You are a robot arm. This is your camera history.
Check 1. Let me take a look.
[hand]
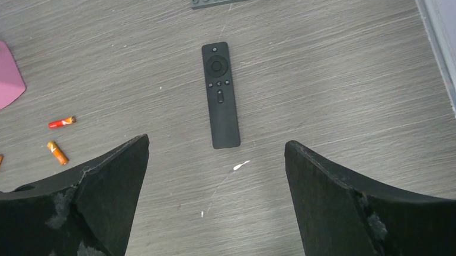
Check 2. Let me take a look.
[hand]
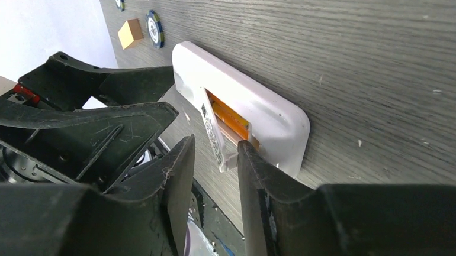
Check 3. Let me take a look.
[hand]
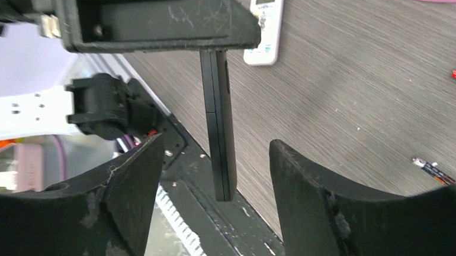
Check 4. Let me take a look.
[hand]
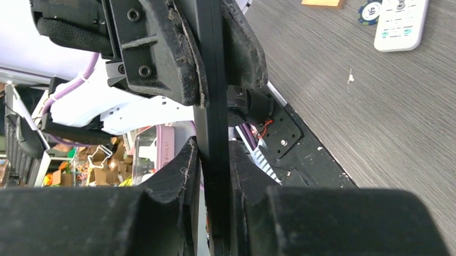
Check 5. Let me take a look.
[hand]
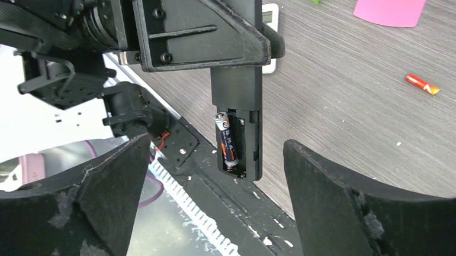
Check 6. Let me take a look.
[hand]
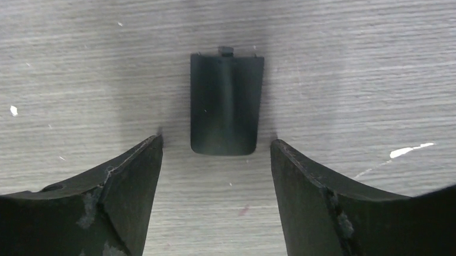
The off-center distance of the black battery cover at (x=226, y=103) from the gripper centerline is 6 mm to the right.
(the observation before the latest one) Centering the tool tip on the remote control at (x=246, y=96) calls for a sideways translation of 20 mm to the right.
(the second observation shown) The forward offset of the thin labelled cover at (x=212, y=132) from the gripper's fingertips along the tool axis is 10 mm.
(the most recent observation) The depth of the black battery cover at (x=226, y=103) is 136 mm.
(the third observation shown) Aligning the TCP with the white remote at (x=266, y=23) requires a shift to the right.
